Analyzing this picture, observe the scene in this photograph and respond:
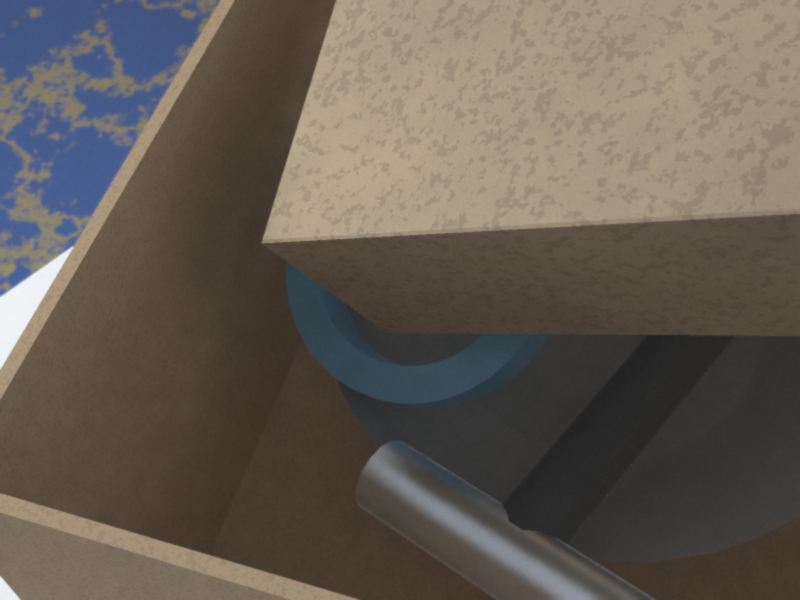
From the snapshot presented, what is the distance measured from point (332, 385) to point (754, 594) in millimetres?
213

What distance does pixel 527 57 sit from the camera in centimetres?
31.2

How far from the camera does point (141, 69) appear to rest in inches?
76.60

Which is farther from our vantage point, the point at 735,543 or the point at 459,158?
the point at 735,543

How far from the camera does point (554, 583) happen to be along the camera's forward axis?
0.35 meters

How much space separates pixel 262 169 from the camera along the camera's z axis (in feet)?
1.50

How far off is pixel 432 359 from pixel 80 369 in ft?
0.54

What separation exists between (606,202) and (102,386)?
17.4 cm

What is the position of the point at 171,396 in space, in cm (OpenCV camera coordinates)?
(-8.4, 3.5, 41.8)

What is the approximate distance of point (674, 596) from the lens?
488 mm

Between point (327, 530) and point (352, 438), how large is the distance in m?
0.05

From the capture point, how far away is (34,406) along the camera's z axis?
32.0 cm

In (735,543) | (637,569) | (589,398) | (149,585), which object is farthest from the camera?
(637,569)

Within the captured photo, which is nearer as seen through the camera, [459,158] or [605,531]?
[459,158]

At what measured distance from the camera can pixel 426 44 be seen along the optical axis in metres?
0.34

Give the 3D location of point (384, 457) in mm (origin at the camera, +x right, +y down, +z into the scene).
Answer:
(-5, 53, 387)

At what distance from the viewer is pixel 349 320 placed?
0.44 m

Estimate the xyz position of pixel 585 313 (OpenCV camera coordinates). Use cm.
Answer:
(5.4, 0.4, 33.1)

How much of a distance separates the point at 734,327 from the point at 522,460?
14.1 centimetres

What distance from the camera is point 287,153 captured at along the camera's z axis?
1.578 ft

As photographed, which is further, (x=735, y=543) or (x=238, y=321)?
(x=238, y=321)

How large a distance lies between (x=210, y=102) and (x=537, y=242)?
14.9 centimetres

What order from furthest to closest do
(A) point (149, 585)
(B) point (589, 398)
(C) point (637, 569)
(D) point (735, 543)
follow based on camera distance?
(C) point (637, 569)
(B) point (589, 398)
(D) point (735, 543)
(A) point (149, 585)
